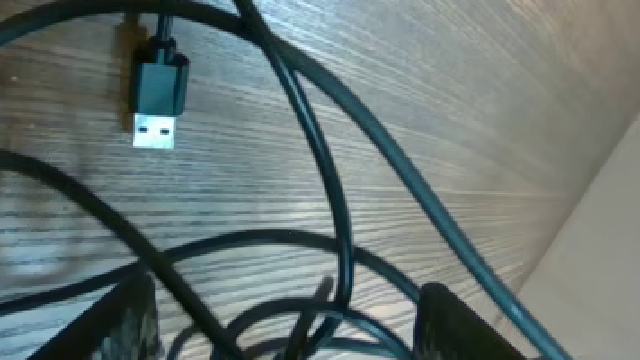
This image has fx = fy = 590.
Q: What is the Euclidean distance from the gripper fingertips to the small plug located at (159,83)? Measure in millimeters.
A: 82
